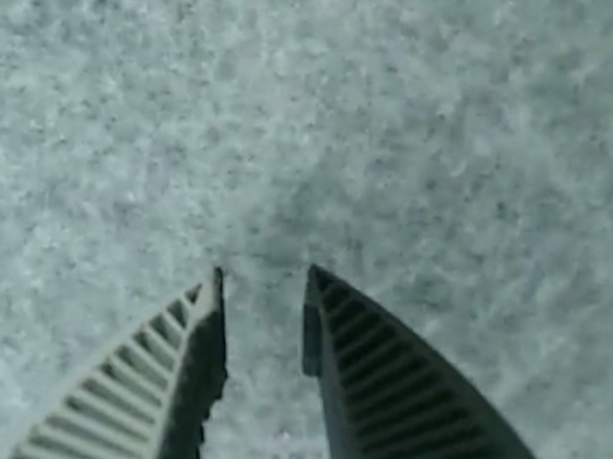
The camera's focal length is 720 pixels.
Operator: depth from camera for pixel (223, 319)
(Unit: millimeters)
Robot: 119 millimeters
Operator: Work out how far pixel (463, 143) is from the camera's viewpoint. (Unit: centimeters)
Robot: 12.8 centimeters
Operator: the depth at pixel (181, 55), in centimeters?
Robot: 12.5 centimeters
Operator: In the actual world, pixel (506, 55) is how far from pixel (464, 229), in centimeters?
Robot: 3.2 centimeters
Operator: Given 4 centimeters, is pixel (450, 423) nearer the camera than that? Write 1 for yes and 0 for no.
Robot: 0
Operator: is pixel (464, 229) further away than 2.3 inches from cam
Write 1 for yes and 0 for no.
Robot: 1
